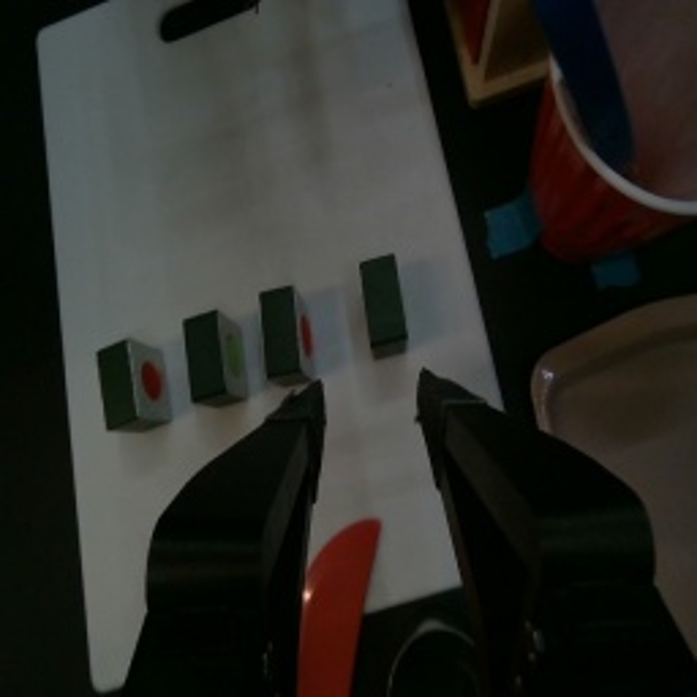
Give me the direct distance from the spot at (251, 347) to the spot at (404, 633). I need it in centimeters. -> 15.8 centimeters
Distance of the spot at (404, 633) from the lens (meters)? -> 0.239 meters
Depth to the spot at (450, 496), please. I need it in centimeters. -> 12.0 centimeters
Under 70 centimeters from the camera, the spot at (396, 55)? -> yes
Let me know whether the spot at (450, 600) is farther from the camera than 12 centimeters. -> yes
